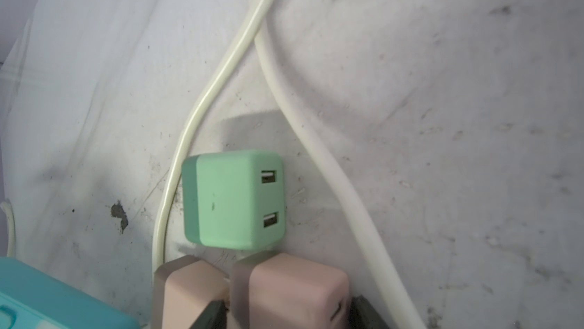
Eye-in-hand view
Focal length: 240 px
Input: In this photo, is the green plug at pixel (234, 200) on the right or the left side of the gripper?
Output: left
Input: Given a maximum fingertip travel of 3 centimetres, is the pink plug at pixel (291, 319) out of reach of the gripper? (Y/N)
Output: N
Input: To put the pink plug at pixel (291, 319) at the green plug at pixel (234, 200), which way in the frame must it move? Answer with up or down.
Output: up
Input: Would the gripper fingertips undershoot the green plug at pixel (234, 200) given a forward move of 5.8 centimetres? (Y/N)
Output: N
